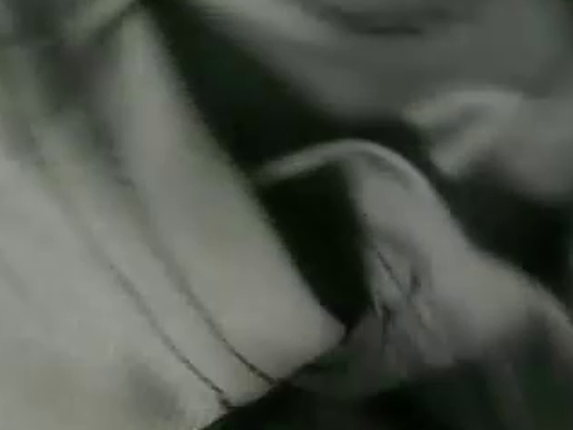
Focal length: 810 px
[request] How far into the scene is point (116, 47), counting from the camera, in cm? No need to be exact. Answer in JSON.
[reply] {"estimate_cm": 10}
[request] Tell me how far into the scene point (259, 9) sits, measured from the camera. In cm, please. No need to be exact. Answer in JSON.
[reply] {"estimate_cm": 10}
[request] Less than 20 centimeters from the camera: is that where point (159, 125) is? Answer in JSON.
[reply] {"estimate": true}
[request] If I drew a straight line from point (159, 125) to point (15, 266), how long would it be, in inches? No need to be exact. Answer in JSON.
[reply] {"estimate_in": 1}
